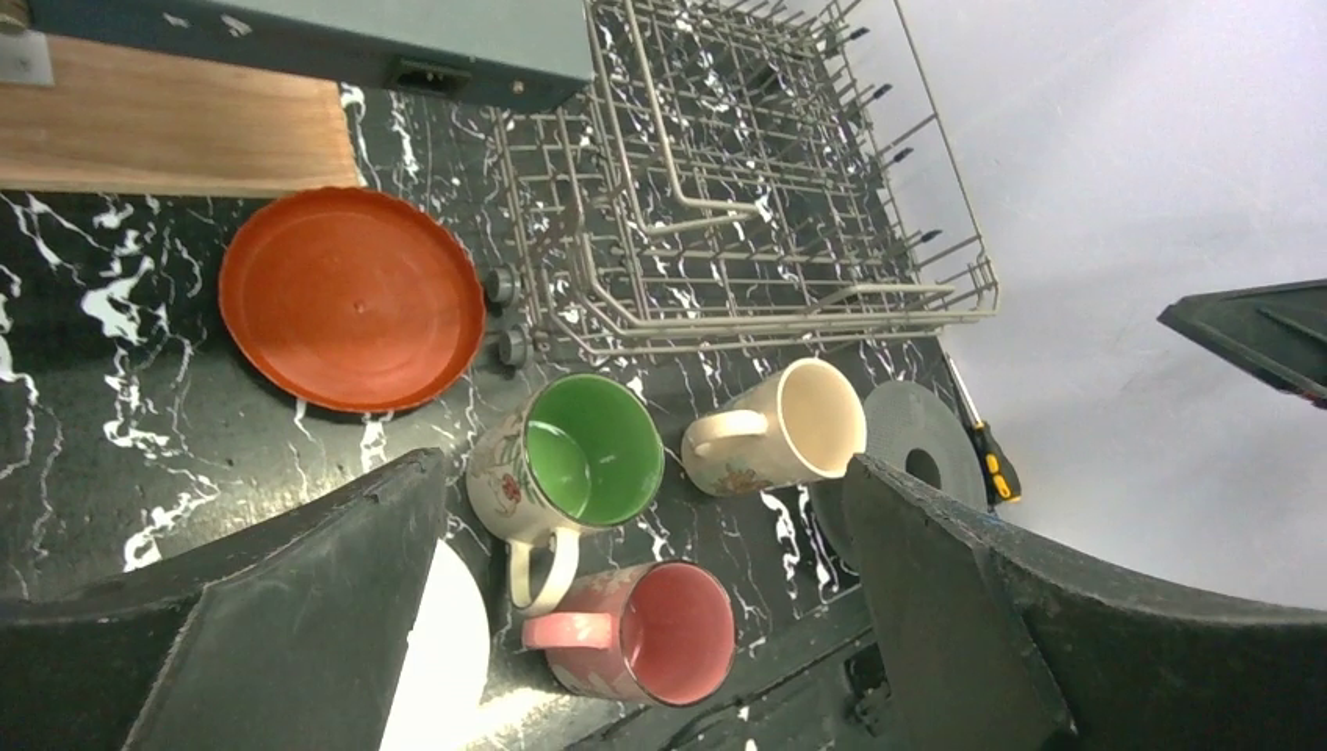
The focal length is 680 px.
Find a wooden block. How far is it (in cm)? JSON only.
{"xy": [149, 124], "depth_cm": 43.9}
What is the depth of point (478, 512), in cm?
48.2
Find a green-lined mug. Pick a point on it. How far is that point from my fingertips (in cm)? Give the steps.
Where the fingertips would meet: at (640, 462), depth ≈ 14.9 cm
Green-lined mug: at (564, 473), depth ≈ 51.4 cm
Forward = object depth - fingertip depth = 51.4 - 14.9 = 36.5 cm
Right of the fingertips ≈ -6.4 cm
Down from the fingertips ≈ 5.1 cm
Total distance = √(forward² + right² + down²) = √(36.5² + (-6.4)² + 5.1²) = 37.4 cm
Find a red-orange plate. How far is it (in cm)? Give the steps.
Pixel: (352, 296)
Edge pixels: (221, 299), (482, 299)
Size in pixels = 482 - 221 = 261 px
True size ≈ 17.3 cm
Depth = focal length × true size / size in pixels = 680 × 17.3 / 261 = 45.1 cm
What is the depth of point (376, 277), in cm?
49.7
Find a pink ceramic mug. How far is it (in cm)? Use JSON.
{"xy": [611, 657], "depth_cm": 39.4}
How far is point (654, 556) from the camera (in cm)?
55.5
